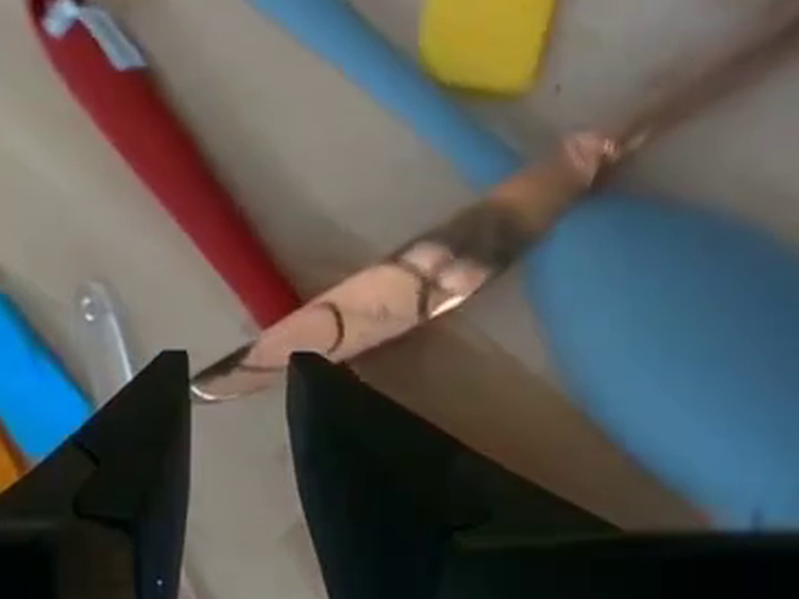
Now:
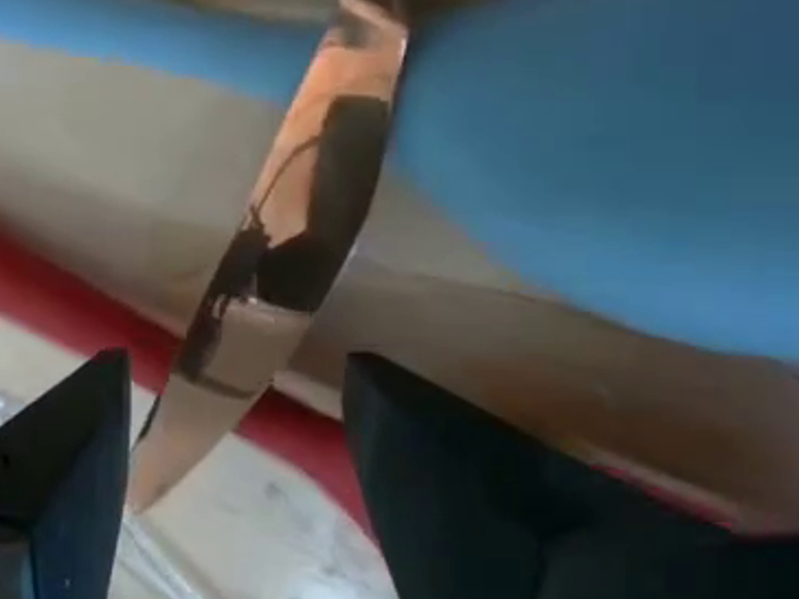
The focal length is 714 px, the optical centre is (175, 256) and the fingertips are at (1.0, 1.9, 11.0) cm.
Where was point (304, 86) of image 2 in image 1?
[491, 191]
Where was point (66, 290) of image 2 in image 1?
[237, 229]
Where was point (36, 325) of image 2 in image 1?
[203, 241]
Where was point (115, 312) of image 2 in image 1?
[262, 260]
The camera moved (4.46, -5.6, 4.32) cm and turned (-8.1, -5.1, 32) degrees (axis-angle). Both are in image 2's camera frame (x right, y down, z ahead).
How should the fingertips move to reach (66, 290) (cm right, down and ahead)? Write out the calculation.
Match in image 1: (237, 229)
Lens distortion: small
Corrected for the turn = (237, 229) rotated by (8.1, 5.1, -32) degrees = (248, 84)
Disparity in y = 84 - 290 = -206 px
Pixels from centre = 84 - 256 = -172 px
Depth = (focal length * move down - pixels from centre * move ahead) / disparity = (714 * (-5.6) - (-172) * 4.32) / (-206) = (-3998.4 - (-743.04)) / (-206) = -3255.36 / (-206) = 15.8 cm
Right of the camera = (x - centre x) * depth / focal length = (66 - 175) * 15.8 / 714 = -2.4 cm
Down from the camera = (y - centre y) * depth / focal length = (290 - 256) * 15.8 / 714 = 0.8 cm
From the fingertips = (right, down, depth) - fingertips = (-2.4, 0.8, 15.8) - (1.0, 1.9, 11.0) = (-3.4, -1.1, 4.8) cm
Between the fingers? no
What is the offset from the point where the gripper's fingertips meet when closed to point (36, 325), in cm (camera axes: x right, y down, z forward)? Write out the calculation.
Match in image 1: (203, 241)
Lens distortion: small
Corrected for the turn = (203, 241) rotated by (8.1, 5.1, -32) degrees = (224, 113)
Disparity in y = 113 - 325 = -212 px
Pixels from centre = 113 - 256 = -143 px
Depth = (focal length * move down - pixels from centre * move ahead) / disparity = (714 * (-5.6) - (-143) * 4.32) / (-212) = (-3998.4 - (-617.76)) / (-212) = -3380.64 / (-212) = 15.9 cm
Right of the camera = (x - centre x) * depth / focal length = (36 - 175) * 15.9 / 714 = -3.1 cm
Down from the camera = (y - centre y) * depth / focal length = (325 - 256) * 15.9 / 714 = 1.5 cm
From the fingertips = (right, down, depth) - fingertips = (-3.1, 1.5, 15.9) - (1.0, 1.9, 11.0) = (-4.1, -0.4, 4.9) cm
Between the fingers? no
